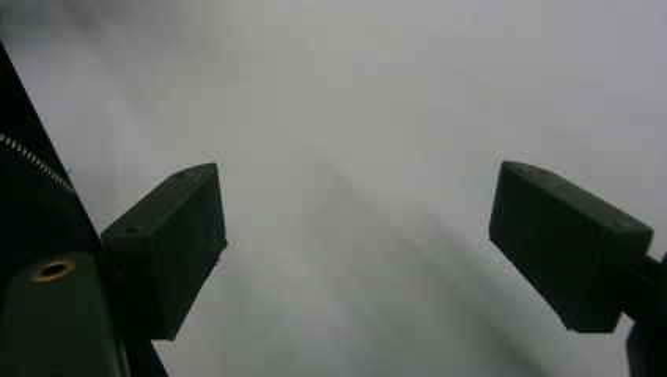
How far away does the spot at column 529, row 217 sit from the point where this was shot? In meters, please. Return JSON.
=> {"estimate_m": 0.081}
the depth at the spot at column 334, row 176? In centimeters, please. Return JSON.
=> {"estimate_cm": 14.9}
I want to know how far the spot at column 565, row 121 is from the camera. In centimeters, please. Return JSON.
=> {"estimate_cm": 13.7}
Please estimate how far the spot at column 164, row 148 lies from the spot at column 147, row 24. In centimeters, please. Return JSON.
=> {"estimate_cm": 11.4}
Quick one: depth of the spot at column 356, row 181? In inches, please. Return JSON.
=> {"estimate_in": 5.7}
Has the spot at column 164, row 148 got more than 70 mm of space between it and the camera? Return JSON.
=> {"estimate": true}
